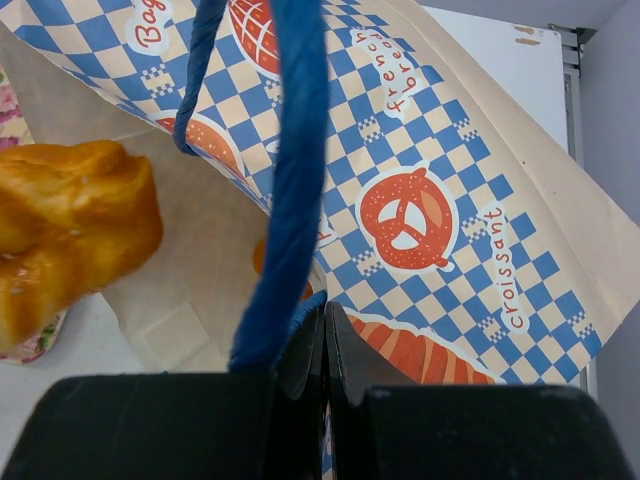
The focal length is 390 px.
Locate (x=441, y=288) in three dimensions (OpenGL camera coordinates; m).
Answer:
(0.054, -0.020, -0.188)

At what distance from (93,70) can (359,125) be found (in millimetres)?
128

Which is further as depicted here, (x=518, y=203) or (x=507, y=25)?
(x=507, y=25)

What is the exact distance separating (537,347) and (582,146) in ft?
1.306

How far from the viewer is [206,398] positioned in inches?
1.28

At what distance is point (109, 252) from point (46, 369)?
0.700 ft

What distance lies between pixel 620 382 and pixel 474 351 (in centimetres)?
30.2

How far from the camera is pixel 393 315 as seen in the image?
18.0cm

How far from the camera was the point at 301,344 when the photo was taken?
0.098 m

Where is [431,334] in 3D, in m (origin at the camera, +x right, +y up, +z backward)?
(0.048, -0.041, -0.181)

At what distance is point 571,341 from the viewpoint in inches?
7.64

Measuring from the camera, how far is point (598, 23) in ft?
1.640

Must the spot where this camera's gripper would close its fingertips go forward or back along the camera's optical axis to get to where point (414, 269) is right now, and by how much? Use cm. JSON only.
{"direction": "forward", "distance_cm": 3.8}

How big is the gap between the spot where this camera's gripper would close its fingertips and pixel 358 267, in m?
0.035

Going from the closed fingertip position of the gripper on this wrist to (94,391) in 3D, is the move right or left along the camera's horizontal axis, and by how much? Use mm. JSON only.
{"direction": "left", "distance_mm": 18}

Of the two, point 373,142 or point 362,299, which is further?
point 373,142

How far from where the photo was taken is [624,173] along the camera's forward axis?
42.3 cm

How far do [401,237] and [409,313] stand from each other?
0.120ft

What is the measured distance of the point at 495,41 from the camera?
480mm

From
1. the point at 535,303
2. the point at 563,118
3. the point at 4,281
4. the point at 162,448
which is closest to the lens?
the point at 162,448

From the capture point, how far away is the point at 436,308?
18.6 centimetres

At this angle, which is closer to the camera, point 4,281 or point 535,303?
point 4,281

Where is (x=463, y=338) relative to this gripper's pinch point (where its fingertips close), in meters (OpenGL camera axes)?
(0.065, -0.025, -0.035)

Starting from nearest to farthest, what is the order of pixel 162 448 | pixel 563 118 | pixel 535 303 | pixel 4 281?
1. pixel 162 448
2. pixel 4 281
3. pixel 535 303
4. pixel 563 118

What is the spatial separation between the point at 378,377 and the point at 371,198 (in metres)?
0.125

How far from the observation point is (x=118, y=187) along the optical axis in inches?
7.25

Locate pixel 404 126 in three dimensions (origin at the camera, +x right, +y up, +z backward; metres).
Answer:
(0.040, 0.062, -0.204)
